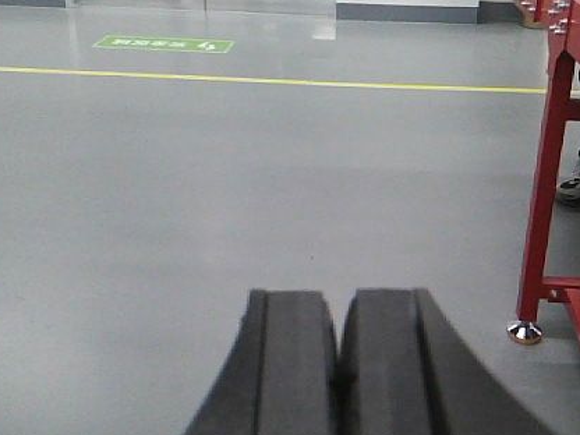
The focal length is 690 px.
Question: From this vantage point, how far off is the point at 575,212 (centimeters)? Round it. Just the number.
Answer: 213

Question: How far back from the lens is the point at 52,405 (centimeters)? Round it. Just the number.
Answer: 144

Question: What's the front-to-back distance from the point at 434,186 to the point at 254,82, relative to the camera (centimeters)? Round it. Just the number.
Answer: 96

